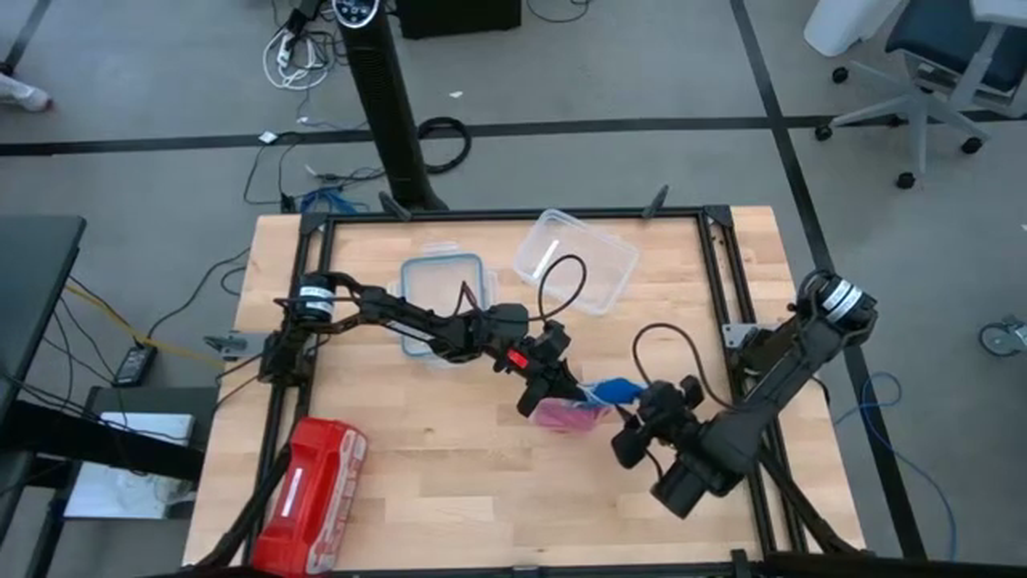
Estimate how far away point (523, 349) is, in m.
0.86
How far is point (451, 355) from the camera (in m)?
0.86
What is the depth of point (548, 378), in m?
0.85
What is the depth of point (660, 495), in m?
0.72
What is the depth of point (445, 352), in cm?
85.0
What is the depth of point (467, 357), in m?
0.86
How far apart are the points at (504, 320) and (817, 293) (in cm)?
44.2
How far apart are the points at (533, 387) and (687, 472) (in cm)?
25.2
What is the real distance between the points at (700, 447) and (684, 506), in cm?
9.9
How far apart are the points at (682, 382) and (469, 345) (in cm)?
35.7
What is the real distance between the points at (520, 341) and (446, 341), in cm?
13.0
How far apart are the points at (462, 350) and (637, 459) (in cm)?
32.8
